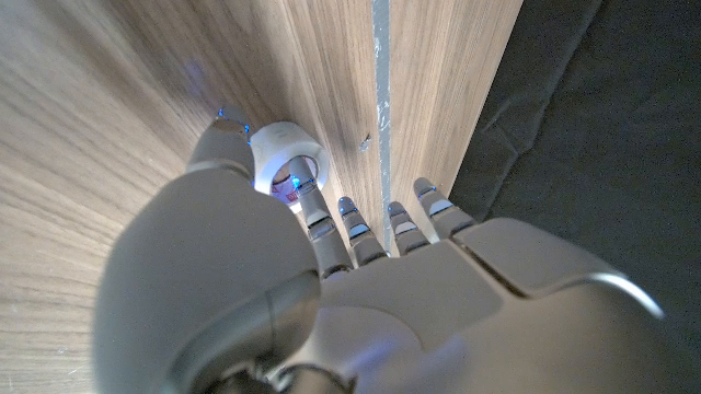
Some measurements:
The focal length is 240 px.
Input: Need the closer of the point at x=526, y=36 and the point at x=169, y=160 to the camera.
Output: the point at x=169, y=160
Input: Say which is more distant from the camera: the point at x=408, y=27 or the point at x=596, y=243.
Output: the point at x=596, y=243
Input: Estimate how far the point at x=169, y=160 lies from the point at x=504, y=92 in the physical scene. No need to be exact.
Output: 0.51 m
